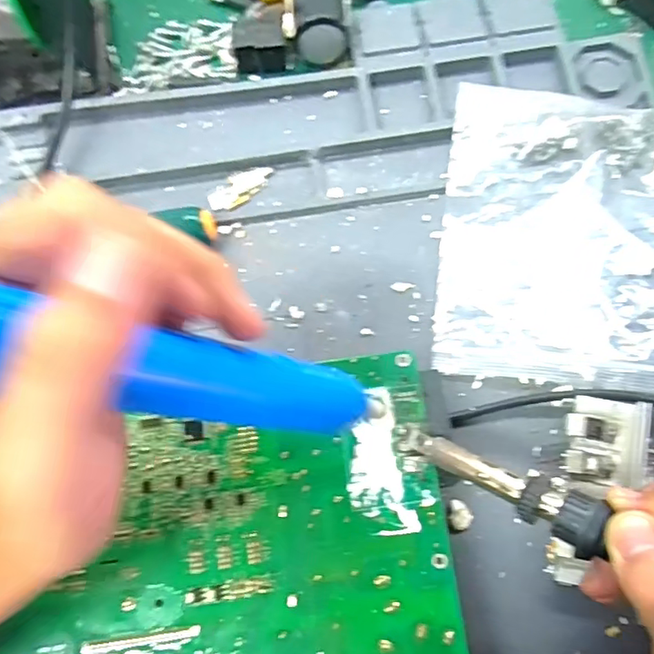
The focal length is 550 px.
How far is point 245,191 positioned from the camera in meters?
0.339

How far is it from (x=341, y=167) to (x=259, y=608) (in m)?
0.245

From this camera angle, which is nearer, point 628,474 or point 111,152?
point 628,474

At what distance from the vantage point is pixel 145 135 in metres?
0.350

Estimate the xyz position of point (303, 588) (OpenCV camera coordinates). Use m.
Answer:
(-0.010, 0.112, 0.223)

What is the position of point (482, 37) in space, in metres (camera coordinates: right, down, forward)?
(0.095, -0.170, 0.354)

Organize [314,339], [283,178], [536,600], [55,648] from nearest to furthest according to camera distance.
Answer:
[55,648] < [536,600] < [314,339] < [283,178]

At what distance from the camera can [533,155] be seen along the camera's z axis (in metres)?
0.323

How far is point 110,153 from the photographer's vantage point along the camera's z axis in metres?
0.343

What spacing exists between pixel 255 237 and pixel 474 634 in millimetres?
240

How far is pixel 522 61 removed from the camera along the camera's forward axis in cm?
34.7

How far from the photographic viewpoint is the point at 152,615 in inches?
8.77

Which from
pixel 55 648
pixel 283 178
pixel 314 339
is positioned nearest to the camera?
pixel 55 648

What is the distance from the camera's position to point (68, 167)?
1.126 feet

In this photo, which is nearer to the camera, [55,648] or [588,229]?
[55,648]

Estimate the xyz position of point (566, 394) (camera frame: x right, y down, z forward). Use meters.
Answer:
(0.121, 0.035, 0.268)

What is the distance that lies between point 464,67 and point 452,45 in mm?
16

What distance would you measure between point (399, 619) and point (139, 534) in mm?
118

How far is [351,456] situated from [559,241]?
0.171 meters

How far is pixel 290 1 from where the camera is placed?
0.356 m

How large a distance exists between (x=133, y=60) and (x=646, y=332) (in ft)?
1.142

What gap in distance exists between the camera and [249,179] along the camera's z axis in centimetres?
34.2

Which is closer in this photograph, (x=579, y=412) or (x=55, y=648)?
(x=55, y=648)
